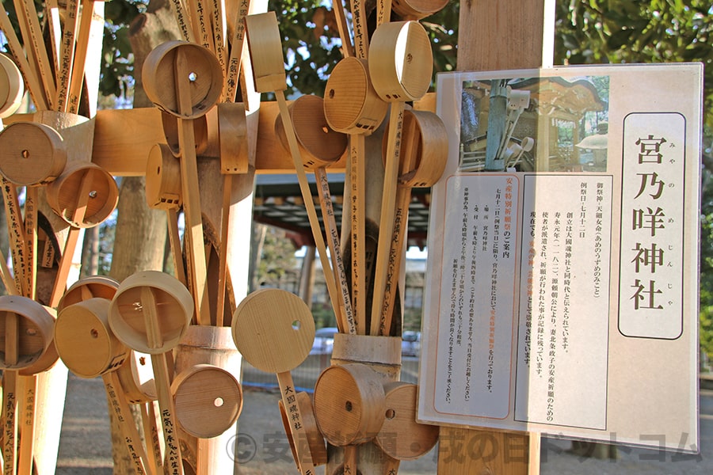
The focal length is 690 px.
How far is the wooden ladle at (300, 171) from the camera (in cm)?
101.3
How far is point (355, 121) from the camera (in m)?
0.966
